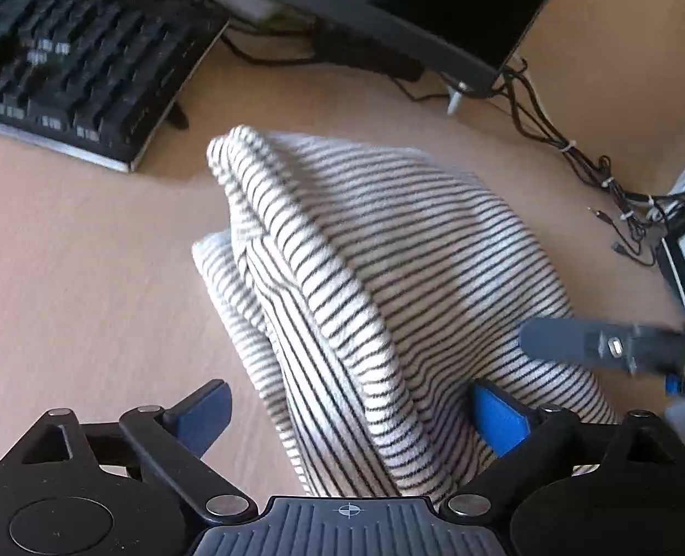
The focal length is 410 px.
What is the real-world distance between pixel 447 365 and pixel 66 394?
150 millimetres

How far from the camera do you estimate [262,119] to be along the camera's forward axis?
0.251 meters

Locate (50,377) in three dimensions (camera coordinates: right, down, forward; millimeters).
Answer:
(-120, 40, 131)

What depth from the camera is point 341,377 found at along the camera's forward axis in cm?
12.6

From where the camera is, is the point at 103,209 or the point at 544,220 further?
the point at 544,220

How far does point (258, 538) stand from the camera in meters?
0.052

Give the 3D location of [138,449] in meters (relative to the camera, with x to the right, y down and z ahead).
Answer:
(-0.044, 0.037, 0.074)

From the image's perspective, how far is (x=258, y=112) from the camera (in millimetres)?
253

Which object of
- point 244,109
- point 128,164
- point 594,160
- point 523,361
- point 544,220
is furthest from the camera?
point 594,160

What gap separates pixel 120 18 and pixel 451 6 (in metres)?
0.214

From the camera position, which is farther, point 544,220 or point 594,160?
point 594,160

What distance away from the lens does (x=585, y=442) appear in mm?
77

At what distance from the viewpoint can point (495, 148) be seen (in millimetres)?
348

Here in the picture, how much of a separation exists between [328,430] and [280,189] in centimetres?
8.0

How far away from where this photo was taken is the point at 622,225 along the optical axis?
1.269ft

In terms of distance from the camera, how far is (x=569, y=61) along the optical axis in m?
0.352

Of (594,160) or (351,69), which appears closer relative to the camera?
(351,69)

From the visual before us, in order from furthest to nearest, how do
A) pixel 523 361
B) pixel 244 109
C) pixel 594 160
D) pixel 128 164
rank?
1. pixel 594 160
2. pixel 244 109
3. pixel 128 164
4. pixel 523 361

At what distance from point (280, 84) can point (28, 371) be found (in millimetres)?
252

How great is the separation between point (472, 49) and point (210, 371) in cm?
22.5

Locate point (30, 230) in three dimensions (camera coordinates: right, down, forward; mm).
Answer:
(-155, -24, 157)

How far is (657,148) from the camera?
38.4 centimetres

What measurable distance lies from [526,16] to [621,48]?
263 mm
